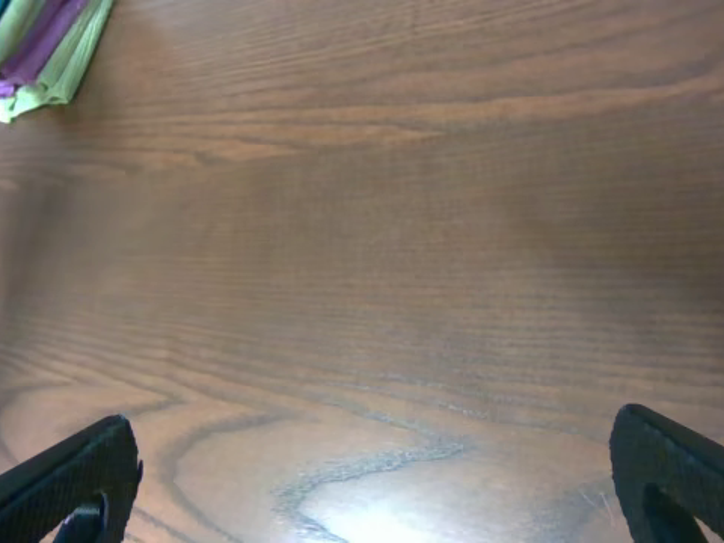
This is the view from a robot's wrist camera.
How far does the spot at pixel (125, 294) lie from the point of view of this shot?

0.384 meters

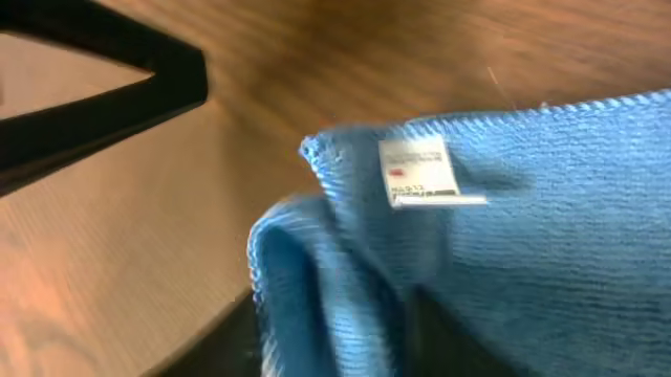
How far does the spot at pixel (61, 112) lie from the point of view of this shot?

0.082 meters

